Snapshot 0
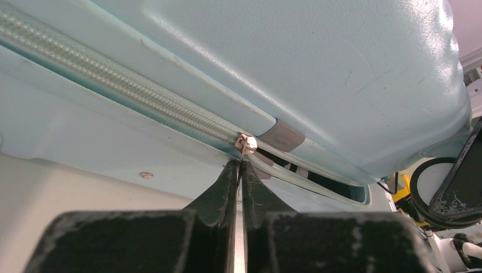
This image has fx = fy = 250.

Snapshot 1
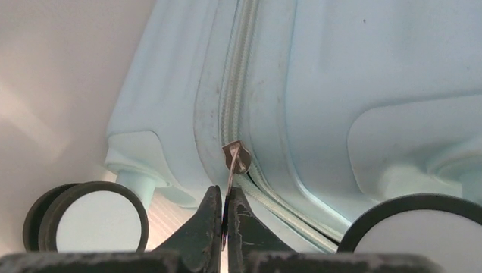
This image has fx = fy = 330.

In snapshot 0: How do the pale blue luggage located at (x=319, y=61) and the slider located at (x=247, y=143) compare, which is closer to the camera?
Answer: pale blue luggage
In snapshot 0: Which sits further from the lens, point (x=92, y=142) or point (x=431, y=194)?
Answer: point (x=431, y=194)
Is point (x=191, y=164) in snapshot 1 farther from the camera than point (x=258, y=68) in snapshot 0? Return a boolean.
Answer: True
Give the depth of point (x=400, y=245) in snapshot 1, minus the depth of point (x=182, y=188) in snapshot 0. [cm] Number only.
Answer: -8.3
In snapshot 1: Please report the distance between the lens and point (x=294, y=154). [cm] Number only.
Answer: 15.4
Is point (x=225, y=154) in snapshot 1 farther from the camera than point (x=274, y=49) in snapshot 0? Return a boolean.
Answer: True
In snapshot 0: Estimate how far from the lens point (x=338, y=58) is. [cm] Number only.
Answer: 11.2
